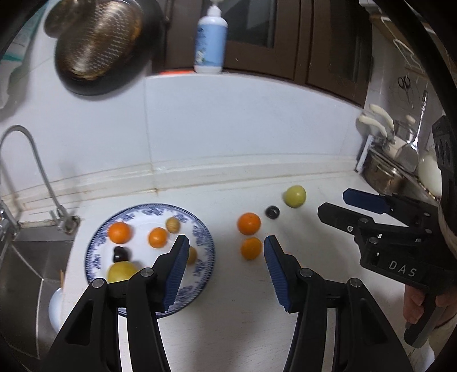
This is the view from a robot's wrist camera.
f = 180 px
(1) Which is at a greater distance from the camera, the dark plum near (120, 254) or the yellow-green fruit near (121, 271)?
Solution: The dark plum, it's more distant.
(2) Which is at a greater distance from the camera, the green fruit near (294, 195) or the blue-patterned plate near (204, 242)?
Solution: The green fruit, it's more distant.
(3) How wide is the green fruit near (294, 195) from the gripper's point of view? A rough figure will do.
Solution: My estimate is 2 inches.
